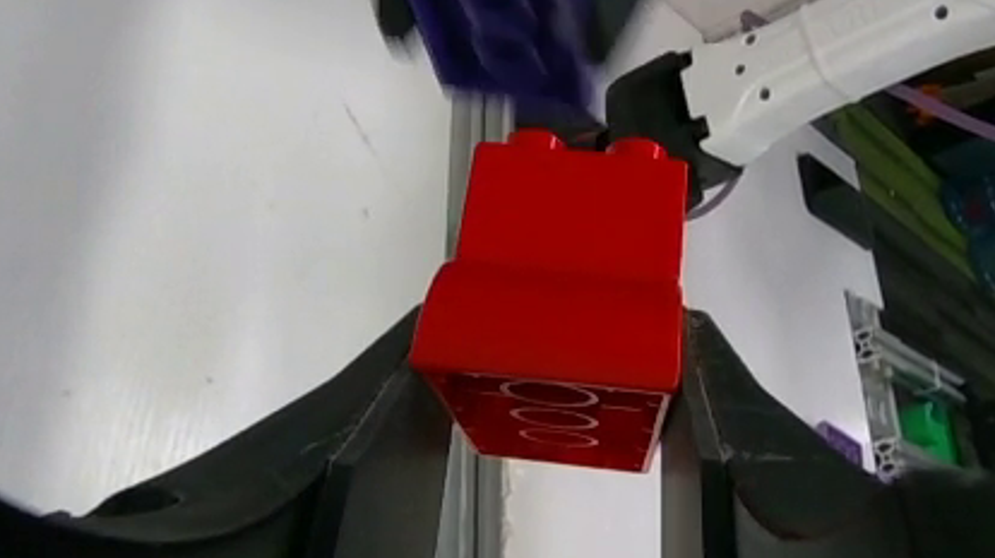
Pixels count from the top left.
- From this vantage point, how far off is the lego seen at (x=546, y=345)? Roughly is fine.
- 11 cm
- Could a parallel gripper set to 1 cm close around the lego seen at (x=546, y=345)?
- no
